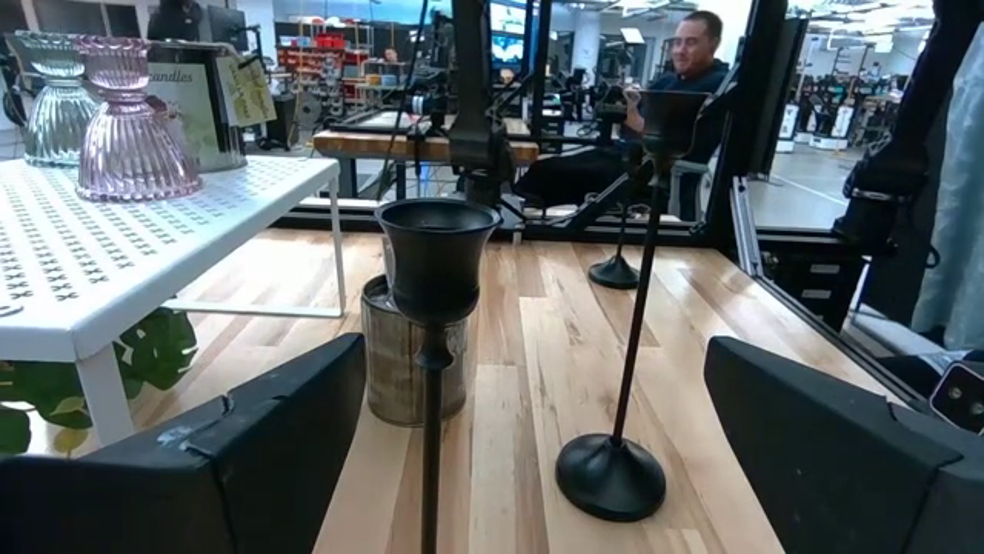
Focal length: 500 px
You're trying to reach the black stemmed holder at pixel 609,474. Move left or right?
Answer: Right
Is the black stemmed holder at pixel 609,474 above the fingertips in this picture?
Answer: No
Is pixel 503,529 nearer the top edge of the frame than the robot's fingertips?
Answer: No
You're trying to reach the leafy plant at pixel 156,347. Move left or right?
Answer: Left
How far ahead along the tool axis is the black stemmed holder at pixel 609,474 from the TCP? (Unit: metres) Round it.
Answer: 0.15 metres
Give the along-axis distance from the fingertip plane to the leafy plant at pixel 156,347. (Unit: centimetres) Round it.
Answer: 19 centimetres
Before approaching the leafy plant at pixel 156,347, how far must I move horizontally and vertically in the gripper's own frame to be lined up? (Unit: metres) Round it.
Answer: 0.23 metres left, 0.09 metres down
